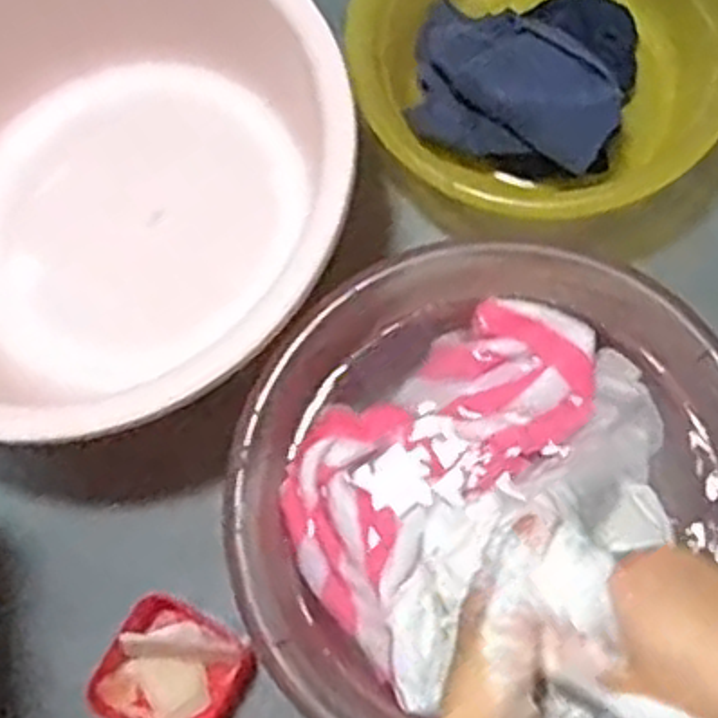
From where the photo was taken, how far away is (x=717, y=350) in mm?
662

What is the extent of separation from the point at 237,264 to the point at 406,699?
0.384 m

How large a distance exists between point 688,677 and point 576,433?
283mm

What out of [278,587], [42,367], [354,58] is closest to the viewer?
[278,587]

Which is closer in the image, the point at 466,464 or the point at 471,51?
the point at 466,464

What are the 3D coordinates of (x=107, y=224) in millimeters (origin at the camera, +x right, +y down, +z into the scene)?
(-196, -108, 860)

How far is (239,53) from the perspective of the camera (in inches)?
31.97

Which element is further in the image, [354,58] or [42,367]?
[42,367]

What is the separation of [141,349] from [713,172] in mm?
485

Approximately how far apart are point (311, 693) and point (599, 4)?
565 millimetres

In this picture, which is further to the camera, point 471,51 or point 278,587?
point 471,51

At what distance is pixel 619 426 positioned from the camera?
717mm

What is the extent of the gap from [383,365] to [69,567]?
0.282 m

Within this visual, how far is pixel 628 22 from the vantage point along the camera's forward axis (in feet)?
2.742

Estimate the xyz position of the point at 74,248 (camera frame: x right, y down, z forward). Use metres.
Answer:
(-0.219, -0.088, 0.853)

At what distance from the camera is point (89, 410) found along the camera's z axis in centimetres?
71.5

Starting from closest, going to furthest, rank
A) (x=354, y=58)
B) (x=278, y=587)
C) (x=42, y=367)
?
(x=278, y=587) → (x=354, y=58) → (x=42, y=367)

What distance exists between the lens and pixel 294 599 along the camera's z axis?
26.77 inches

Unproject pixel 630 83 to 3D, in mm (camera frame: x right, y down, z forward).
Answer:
(221, -224, 833)

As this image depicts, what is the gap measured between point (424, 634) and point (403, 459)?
0.369ft

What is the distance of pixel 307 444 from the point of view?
2.398 ft

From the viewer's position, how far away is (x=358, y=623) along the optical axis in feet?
2.329

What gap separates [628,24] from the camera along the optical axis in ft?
2.739
